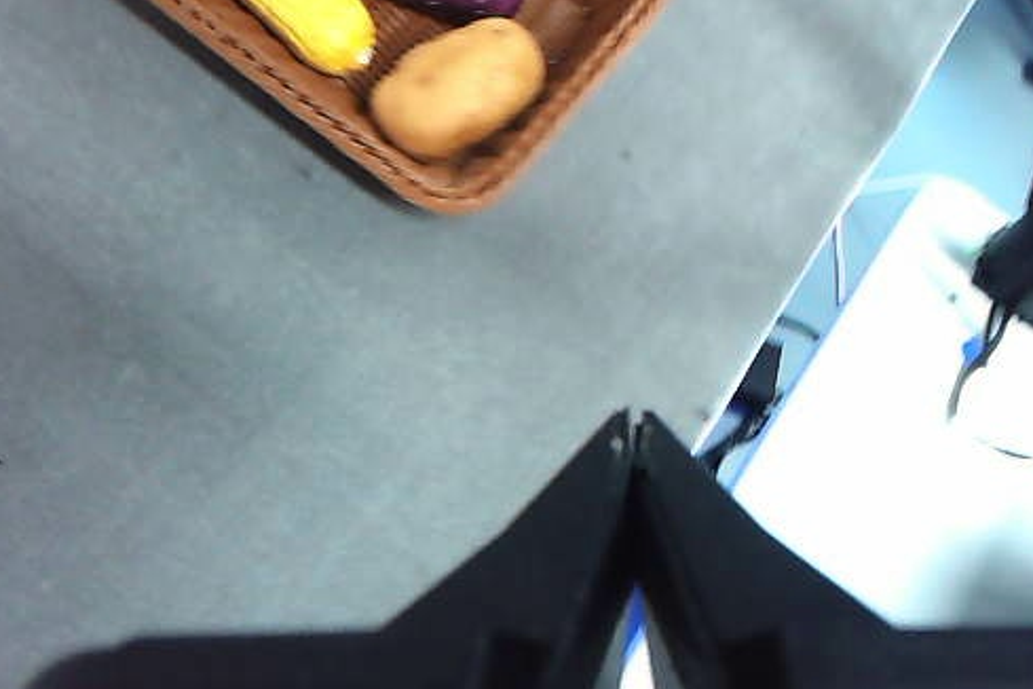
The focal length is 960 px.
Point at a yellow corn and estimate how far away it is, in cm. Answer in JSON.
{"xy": [324, 22], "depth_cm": 50.1}
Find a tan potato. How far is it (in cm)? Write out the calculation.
Location: (459, 85)
Opposite edges: (382, 130), (537, 44)
Span in the image = √((537 - 382)² + (130 - 44)²) = 177 px
Real span ≈ 9.8 cm
Depth = focal length × real span / span in the image = 960 × 9.8 / 177 = 53.2 cm
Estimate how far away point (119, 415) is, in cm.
43.9
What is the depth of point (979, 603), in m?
0.526
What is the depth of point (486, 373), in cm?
49.7
